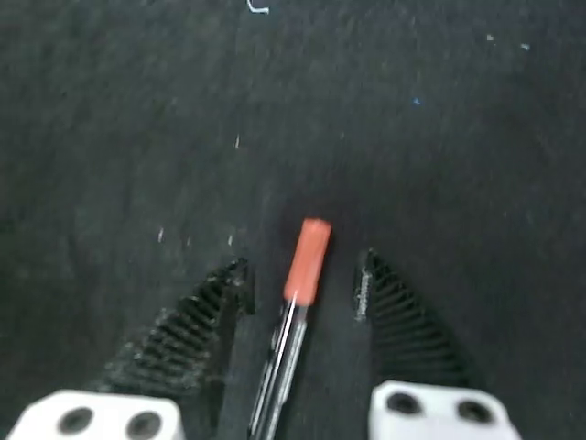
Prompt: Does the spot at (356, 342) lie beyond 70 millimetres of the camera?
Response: Yes.

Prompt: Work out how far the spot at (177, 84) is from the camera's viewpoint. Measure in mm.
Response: Roughly 129 millimetres.

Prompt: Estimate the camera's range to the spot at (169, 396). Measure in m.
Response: Roughly 0.080 metres.

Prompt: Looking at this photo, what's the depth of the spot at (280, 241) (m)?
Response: Roughly 0.141 metres.

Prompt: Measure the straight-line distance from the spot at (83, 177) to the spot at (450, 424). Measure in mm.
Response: Roughly 123 millimetres.

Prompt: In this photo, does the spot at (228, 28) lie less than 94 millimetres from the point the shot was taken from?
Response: No.

